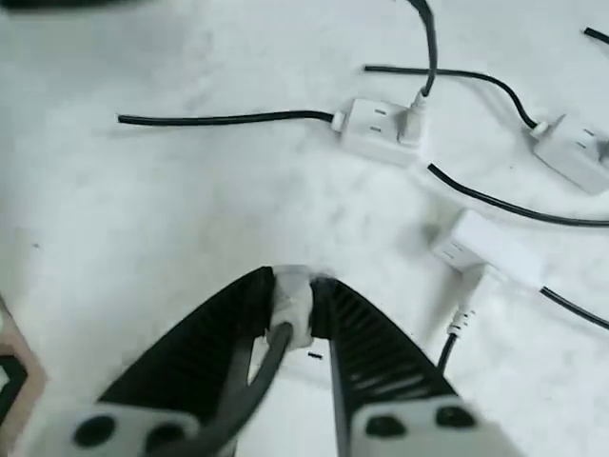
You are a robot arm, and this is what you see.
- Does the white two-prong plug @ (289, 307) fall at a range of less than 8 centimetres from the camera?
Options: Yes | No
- No
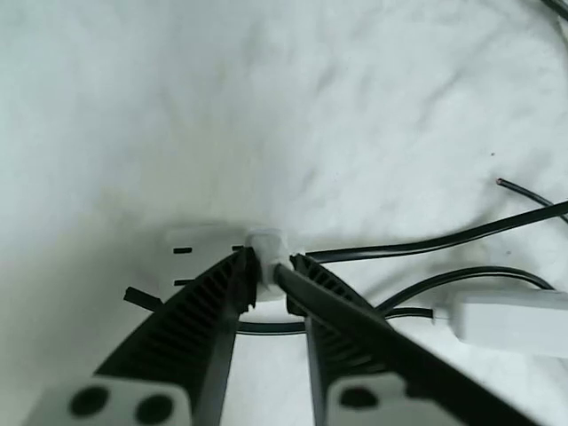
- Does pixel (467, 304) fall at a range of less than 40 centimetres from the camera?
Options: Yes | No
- Yes
